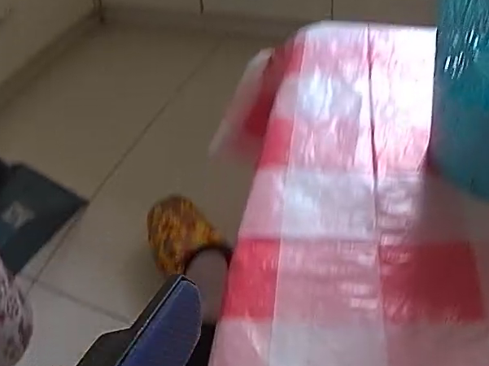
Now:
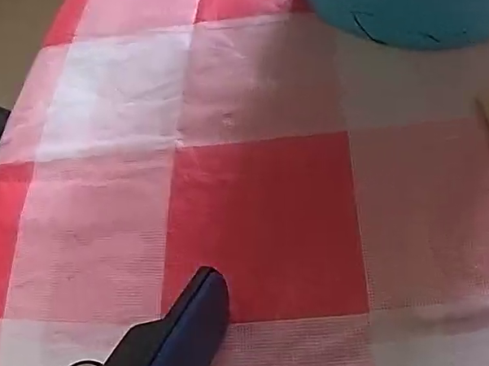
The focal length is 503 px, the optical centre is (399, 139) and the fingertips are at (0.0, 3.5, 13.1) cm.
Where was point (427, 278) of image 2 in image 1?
out of view
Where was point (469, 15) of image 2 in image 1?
out of view
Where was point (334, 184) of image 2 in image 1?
[466, 265]
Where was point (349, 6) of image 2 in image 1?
[470, 178]
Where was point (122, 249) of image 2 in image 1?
[351, 288]
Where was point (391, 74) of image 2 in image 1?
out of view
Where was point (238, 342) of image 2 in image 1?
[426, 333]
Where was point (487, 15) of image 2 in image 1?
out of view
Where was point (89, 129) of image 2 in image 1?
[317, 223]
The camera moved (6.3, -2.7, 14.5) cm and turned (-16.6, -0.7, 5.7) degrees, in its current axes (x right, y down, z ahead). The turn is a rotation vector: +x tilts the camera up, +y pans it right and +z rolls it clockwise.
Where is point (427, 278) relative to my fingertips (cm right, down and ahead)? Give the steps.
Same point in image 1: out of view, so can't triangulate
Estimated depth ≈ 12.6 cm
Right of the camera = (x - centre x) · depth / focal length = (427 - 399) · 12.6 / 503 = 0.7 cm
Down from the camera = (y - centre y) · depth / focal length = (278 - 139) · 12.6 / 503 = 3.5 cm
Offset = (right, down, depth) - fingertips = (0.7, 3.5, 12.6) - (0.0, 3.5, 13.1) = (0.7, 0.0, -0.5) cm
Would the fingertips close on that exact spot? yes
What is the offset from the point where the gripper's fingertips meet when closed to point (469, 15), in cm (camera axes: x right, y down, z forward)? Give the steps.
Same point in image 1: out of view, so can't triangulate
Estimated depth ≈ 16.1 cm
Right of the camera = (x - centre x) · depth / focal length = (469 - 399) · 16.1 / 503 = 2.2 cm
Down from the camera = (y - centre y) · depth / focal length = (15 - 139) · 16.1 / 503 = -4.0 cm
Offset = (right, down, depth) - fingertips = (2.2, -4.0, 16.1) - (0.0, 3.5, 13.1) = (2.2, -7.5, 3.0) cm
Would the fingertips close on that exact spot? no
